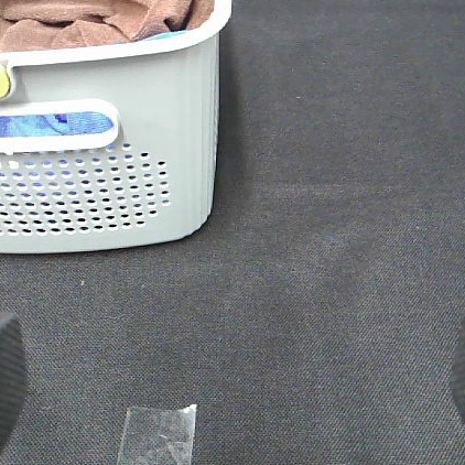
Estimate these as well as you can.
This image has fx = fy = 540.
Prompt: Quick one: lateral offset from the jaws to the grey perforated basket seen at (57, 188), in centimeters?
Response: 12.0 centimeters to the left.

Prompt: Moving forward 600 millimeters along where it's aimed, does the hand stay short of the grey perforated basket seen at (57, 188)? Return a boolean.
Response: False

